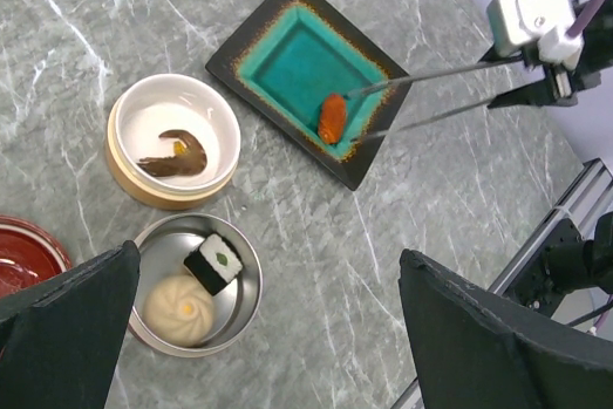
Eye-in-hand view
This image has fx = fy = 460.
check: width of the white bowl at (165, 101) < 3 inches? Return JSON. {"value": false}
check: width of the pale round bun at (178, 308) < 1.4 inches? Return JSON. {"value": false}
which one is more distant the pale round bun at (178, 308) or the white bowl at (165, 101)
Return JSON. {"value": "white bowl"}
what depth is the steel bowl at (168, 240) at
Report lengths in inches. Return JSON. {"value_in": 15.7}
